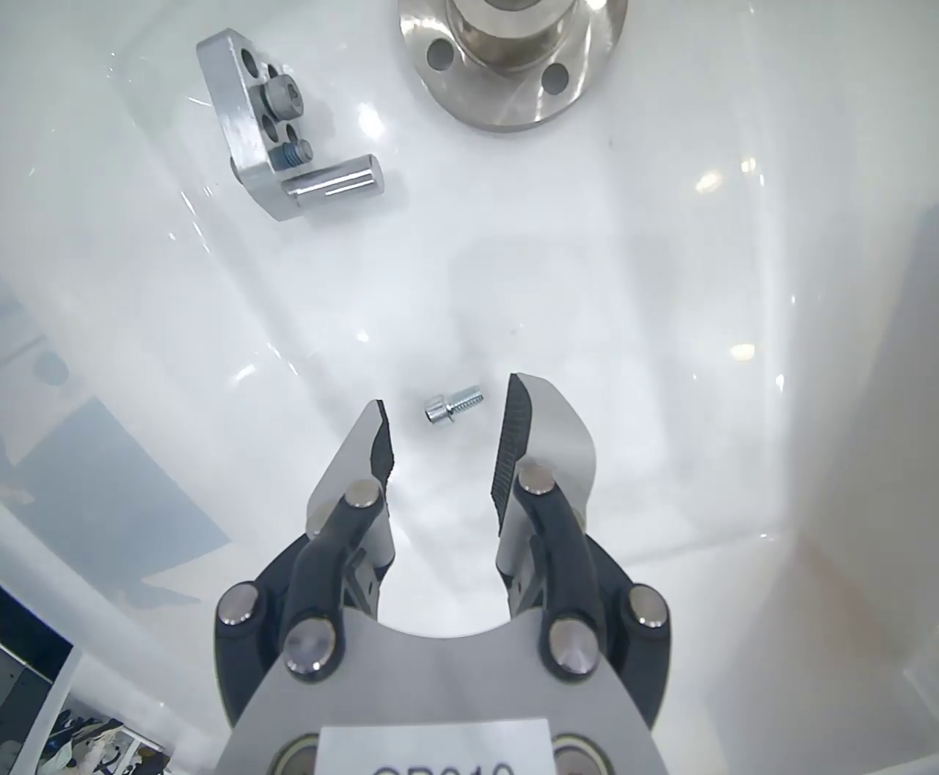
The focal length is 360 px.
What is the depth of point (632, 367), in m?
0.139
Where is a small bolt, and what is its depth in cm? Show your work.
Position in the image: (455, 406)
Edge pixels: (425, 415), (482, 396)
Span in pixels = sqrt((482 - 425)**2 + (415 - 396)**2) = 60 px
Physical span ~ 2.6 cm
Distance = focal length * physical span / span in pixels = 360 * 2.6 / 60 = 15.6 cm
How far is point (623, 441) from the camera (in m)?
0.156
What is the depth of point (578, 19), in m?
0.089
